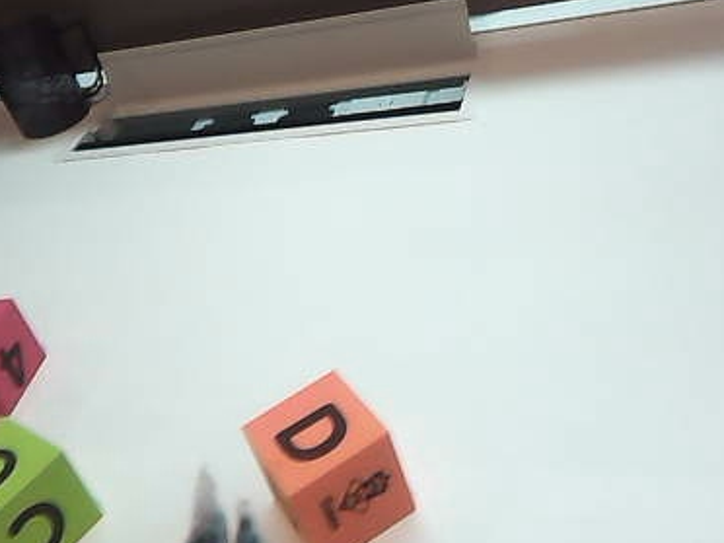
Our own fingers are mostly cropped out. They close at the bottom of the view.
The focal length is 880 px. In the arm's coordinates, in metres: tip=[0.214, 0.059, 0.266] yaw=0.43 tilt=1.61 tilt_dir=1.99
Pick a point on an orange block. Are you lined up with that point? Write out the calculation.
Orange block: at (329, 468)
Going straight down, the gripper lands: below the picture
Offset right in the picture ≈ -0.042 m
Offset up in the picture ≈ 0.199 m
Picture right, in the arm's axes = (cos(yaw), sin(yaw)) = (cos(0.43), sin(0.43)) = (0.909, 0.417)
Picture up, in the arm's axes = (-sin(yaw), cos(yaw)) = (-0.417, 0.909)
Move = offset right × picture right + offset up × picture up = -0.042 × (0.909, 0.417) + 0.199 × (-0.417, 0.909) = (-0.121, 0.163) m
New position = tip + move = (0.214, 0.059) + (-0.121, 0.163) = (0.093, 0.222) m
Distance to move = √((-0.121)² + 0.163²) = 0.203 m
Lined up (within 0.02 m)? 0.203 ≥ 0.02, so no
